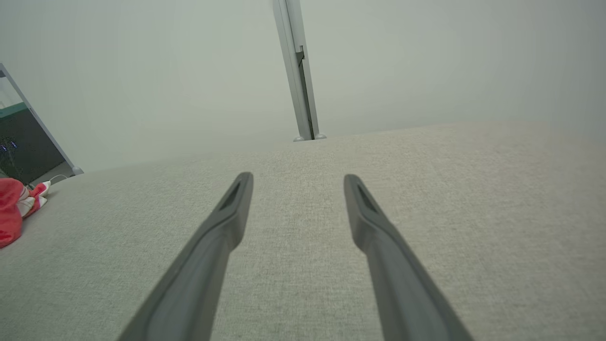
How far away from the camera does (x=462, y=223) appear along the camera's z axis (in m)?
0.208

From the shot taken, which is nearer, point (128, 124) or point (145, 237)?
point (145, 237)

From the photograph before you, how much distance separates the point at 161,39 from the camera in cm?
64.9

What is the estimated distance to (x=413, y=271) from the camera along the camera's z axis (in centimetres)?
6.3

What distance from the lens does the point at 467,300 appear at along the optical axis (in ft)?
0.513

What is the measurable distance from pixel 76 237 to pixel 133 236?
0.323ft

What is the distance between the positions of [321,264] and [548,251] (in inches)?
7.14

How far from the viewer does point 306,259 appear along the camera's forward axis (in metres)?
0.205

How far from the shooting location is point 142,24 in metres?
0.635

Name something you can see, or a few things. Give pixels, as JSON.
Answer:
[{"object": "garment", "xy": [14, 209]}]

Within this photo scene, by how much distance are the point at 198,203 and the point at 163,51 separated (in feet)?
1.939

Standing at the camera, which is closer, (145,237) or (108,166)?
(145,237)

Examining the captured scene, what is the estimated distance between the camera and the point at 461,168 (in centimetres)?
27.5

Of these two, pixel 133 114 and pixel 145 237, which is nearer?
pixel 145 237

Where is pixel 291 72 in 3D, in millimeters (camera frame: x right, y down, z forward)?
(-28, -269, 653)

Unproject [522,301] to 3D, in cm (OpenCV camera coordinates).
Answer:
(15.1, 9.2, 14.9)

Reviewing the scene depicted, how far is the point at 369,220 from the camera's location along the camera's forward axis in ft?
0.264

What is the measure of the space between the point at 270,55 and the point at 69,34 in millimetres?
641
